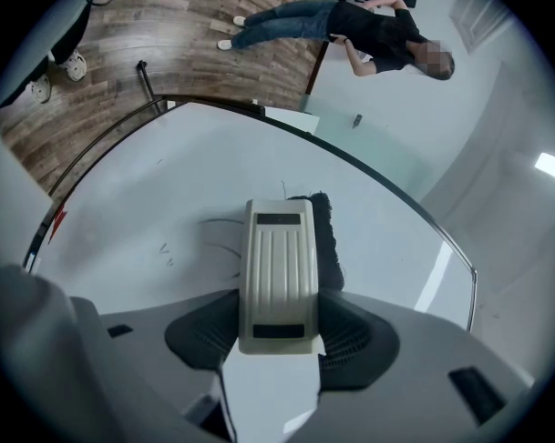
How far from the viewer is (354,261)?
0.124 metres

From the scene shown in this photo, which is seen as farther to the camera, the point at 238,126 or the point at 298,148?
the point at 238,126

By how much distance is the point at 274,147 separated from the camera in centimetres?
19.9

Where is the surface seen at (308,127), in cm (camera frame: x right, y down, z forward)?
(27.1, -82.6, 106.3)

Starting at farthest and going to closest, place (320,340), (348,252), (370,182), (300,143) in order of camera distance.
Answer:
1. (300,143)
2. (370,182)
3. (348,252)
4. (320,340)

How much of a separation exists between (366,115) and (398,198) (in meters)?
2.127

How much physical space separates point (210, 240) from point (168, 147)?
0.709ft

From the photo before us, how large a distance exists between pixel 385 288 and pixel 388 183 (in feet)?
0.542

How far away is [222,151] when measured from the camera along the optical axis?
0.189 meters

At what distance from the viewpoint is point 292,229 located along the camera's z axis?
99mm

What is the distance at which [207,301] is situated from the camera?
0.066 metres

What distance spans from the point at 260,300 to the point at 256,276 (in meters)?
0.016

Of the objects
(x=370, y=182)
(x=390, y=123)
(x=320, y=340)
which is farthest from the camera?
(x=390, y=123)

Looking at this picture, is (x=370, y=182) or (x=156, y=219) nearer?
(x=156, y=219)

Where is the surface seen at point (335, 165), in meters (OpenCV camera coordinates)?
(0.088, -0.085, 0.190)

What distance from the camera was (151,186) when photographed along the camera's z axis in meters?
0.152

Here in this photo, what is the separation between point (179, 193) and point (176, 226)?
0.046 m

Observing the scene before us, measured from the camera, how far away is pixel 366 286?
0.113 m

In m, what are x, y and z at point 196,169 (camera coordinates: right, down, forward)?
(-0.112, -0.072, 0.169)

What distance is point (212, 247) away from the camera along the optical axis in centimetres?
12.2

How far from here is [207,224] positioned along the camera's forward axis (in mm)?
133

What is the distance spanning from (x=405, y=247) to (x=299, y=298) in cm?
15.7

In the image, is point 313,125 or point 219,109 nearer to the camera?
point 219,109
